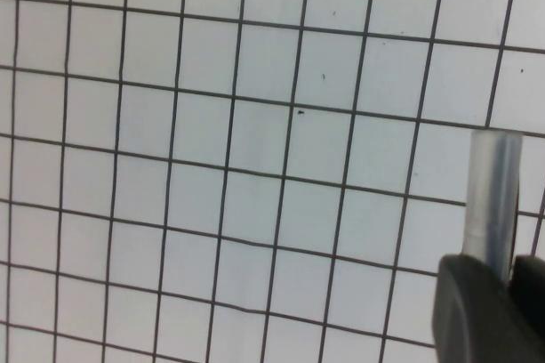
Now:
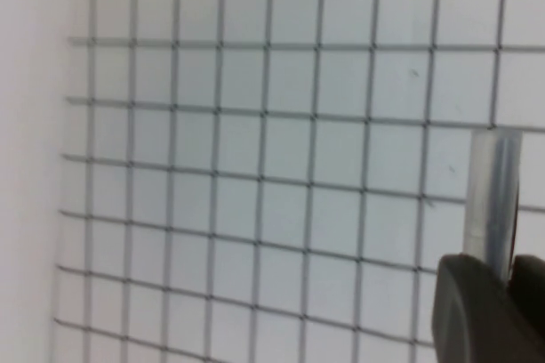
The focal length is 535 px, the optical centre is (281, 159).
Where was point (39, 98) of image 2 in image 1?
out of view
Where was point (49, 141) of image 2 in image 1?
out of view
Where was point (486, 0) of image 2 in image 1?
out of view
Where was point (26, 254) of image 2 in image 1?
out of view
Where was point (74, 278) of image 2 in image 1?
out of view
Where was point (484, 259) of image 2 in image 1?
on the gripper
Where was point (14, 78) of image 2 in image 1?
out of view
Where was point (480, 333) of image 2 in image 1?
on the gripper
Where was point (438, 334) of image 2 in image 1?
on the gripper
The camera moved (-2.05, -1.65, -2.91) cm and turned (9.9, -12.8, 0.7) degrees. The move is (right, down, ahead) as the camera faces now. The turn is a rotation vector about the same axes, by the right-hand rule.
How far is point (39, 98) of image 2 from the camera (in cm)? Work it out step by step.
Same point in image 1: out of view, so can't triangulate
Depth: about 50.7 cm
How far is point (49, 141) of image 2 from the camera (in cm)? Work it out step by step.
Same point in image 1: out of view, so can't triangulate
Depth: about 52.0 cm
